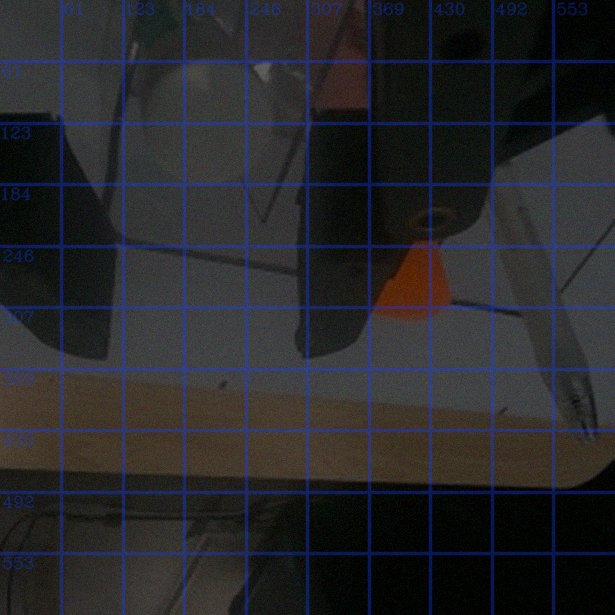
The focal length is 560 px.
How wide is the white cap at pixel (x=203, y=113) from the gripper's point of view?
Approx. 1.0 inches.
